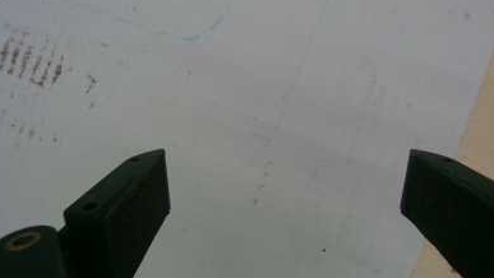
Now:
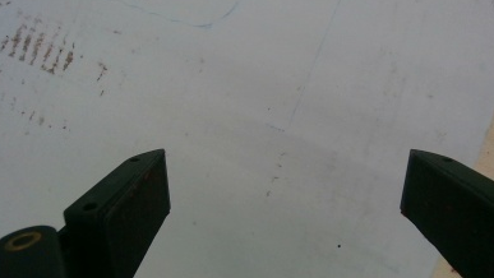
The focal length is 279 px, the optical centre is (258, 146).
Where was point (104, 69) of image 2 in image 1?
[92, 81]
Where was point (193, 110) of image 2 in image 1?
[181, 121]
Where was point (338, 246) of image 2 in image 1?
[323, 250]
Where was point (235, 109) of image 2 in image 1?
[222, 119]
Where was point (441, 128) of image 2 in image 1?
[419, 135]
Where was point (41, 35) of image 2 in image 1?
[29, 48]
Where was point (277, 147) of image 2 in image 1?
[264, 156]
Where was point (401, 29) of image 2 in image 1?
[380, 41]
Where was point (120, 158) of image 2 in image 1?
[111, 169]
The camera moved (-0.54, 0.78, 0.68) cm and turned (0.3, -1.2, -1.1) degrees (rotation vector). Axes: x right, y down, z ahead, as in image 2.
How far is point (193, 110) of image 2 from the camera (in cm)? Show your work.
Same point in image 1: (181, 121)
Lens distortion: small
Corrected for the turn = (181, 121) rotated by (-0.3, 1.2, 1.1) degrees = (188, 121)
Disparity in y = 121 - 110 = 11 px
Pixels from centre = 121 - 146 = -25 px
Depth = (focal length * move down - pixels from centre * move ahead) / disparity = (279 * 0.78 - (-25) * 0.68) / 11 = (217.62 - (-17)) / 11 = 234.62 / 11 = 21.3 cm
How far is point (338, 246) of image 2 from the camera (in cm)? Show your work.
Same point in image 1: (323, 250)
Lens distortion: small
Corrected for the turn = (323, 250) rotated by (-0.3, 1.2, 1.1) degrees = (327, 253)
Disparity in x = 327 - 338 = -11 px
Pixels from centre = 327 - 258 = 69 px
Depth = (focal length * move right - pixels from centre * move ahead) / disparity = (279 * (-0.54) - 69 * 0.68) / (-11) = (-150.66 - 46.92) / (-11) = -197.58 / (-11) = 18.0 cm
